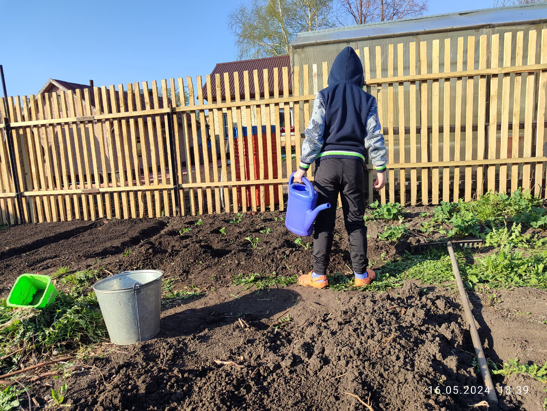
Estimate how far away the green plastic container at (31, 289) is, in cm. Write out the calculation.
Opposite edges: (9, 293), (57, 293)
Actual size ≈ 33.5 cm
Size in pixels = 57 - 9 = 48 px
Focal length ≈ 370 px
Distance from the camera = focal length * actual size / size in pixels = 370 * 33.5 / 48 = 258.2 cm
